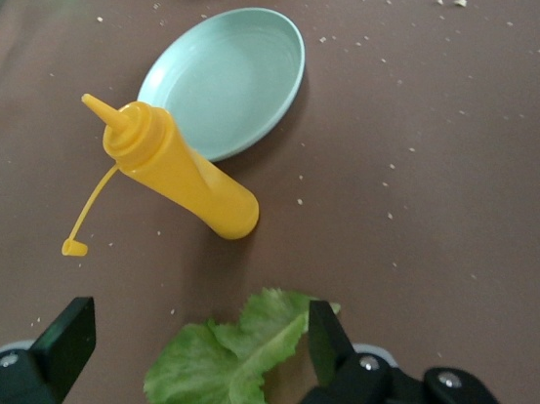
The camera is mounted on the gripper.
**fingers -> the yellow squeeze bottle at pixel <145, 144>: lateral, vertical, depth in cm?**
Left: 3.5 cm / up: 6.9 cm / forward: 5.1 cm

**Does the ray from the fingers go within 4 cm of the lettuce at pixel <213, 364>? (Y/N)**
N

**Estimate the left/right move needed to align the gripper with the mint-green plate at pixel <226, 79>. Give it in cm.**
Right: 0.9 cm

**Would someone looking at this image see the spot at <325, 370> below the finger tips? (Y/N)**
Y

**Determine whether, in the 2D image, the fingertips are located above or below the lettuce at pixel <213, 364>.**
Above

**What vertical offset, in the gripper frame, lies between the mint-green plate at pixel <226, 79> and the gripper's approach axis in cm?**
Up: 13.1 cm

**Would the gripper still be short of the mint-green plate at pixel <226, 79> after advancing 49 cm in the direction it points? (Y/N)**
N

